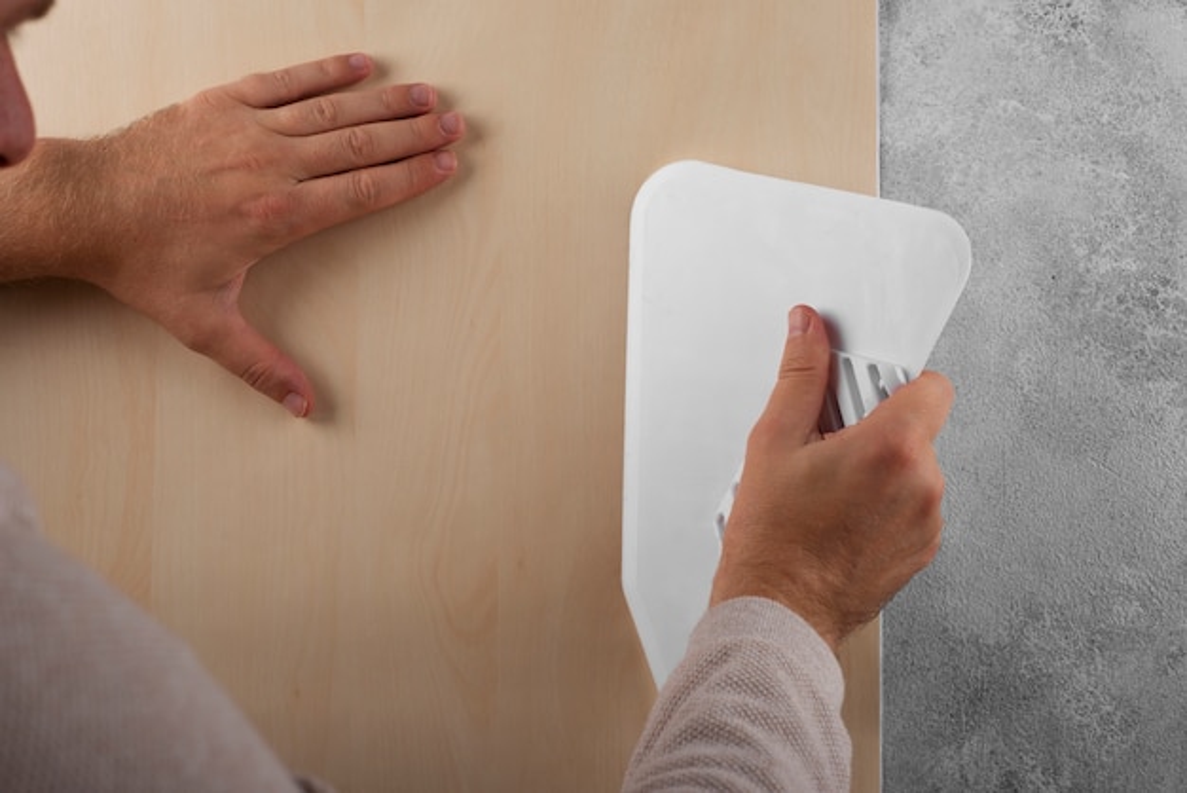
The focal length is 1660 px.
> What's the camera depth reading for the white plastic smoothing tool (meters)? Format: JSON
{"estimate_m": 0.832}
